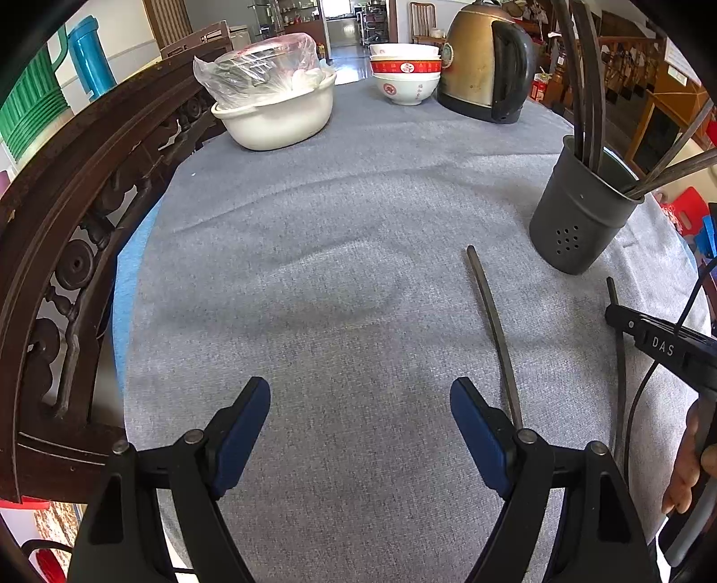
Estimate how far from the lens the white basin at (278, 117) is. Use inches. Roughly 10.6 in.
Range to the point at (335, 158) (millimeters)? Around 293 mm.
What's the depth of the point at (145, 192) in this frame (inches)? 12.1 in, roughly.
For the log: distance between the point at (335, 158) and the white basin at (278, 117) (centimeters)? My estimate is 9.4 cm.
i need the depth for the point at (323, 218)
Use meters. I'd say 0.244 m.
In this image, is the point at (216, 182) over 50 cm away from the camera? no
